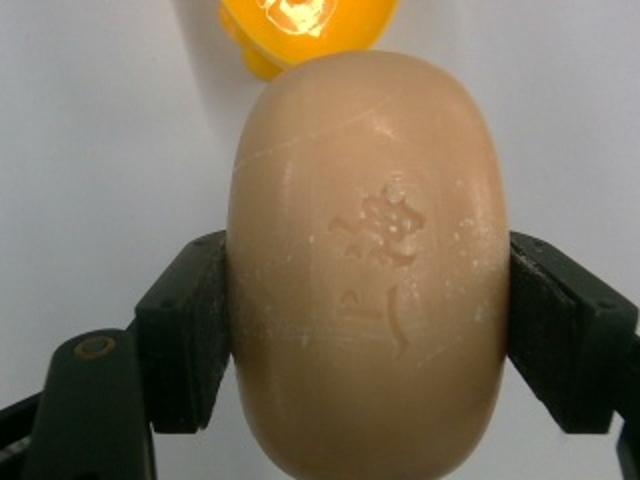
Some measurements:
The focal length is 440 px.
Question: How far away from the viewer does the spot at (307, 113) sit, in inches?
Answer: 2.8

Question: Hey, which is nearer the camera, the tan soap bar located at (367, 263) or the orange bowl located at (307, 31)?
Answer: tan soap bar

Question: If you measured from the camera, would the spot at (301, 427) or the spot at (235, 397) be closer?
Answer: spot at (301, 427)

